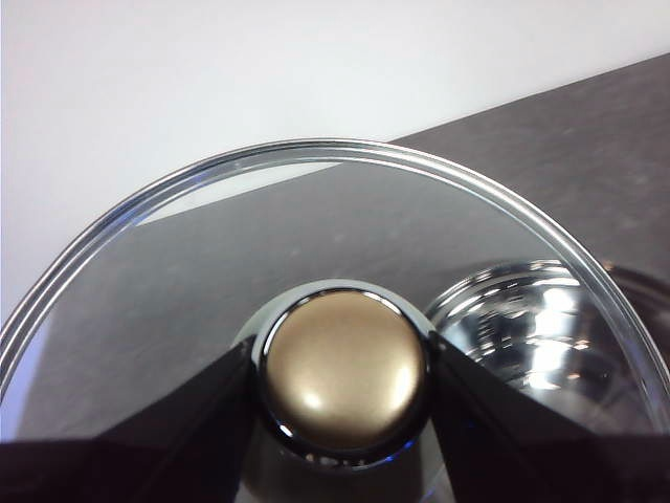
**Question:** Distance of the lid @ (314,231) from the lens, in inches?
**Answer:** I'd estimate 28.7 inches.

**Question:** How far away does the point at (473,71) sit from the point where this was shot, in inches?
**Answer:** Estimated at 30.3 inches.

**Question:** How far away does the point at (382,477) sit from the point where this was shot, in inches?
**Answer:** Around 4.2 inches.

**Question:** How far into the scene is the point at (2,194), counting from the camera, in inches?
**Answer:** 29.8 inches.

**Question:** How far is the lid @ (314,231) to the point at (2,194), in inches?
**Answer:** Around 19.7 inches.

